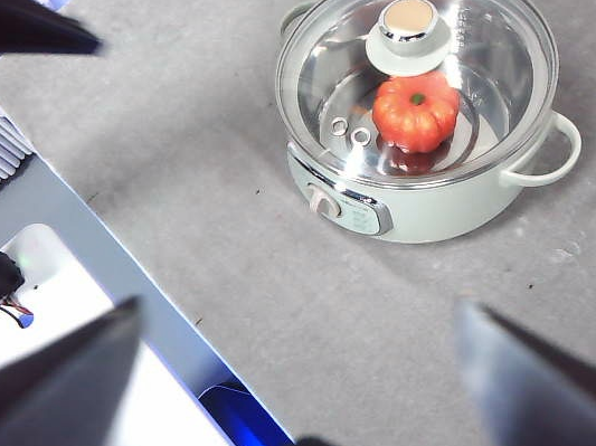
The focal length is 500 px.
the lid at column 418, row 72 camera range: 41 cm
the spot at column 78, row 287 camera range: 57 cm
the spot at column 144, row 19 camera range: 74 cm
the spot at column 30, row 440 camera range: 8 cm
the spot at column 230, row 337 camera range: 52 cm
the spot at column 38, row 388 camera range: 8 cm
